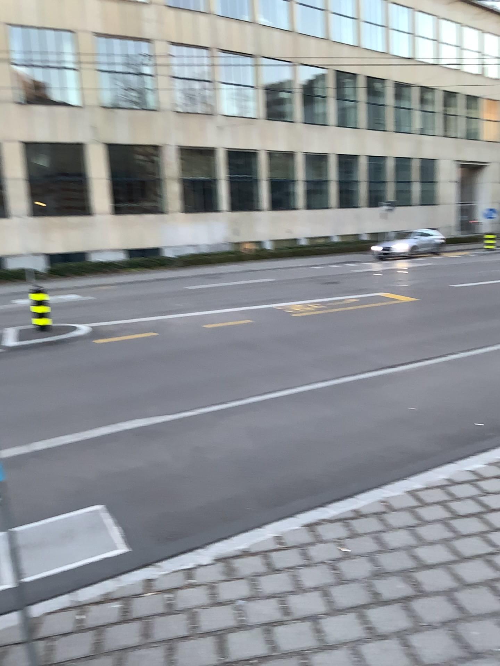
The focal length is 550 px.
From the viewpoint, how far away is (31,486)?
3.90 metres

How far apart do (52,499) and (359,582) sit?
215cm

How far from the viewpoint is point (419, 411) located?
15.8 feet

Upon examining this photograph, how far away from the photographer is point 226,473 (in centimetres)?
389

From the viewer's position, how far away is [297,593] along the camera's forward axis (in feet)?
8.17

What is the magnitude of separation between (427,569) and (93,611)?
1536mm

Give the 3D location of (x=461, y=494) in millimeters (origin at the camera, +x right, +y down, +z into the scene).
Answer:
(1253, 997, 3266)

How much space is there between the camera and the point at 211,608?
243 centimetres

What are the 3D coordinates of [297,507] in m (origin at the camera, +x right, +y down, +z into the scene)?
(0.29, 1.09, 3.30)

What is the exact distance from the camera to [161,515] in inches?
132

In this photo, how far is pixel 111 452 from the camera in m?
4.48

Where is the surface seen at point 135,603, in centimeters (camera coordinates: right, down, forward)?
(-52, 127, 252)

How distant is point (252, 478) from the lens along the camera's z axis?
377 cm

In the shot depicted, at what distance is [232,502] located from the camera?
3445 mm

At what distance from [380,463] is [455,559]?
124cm
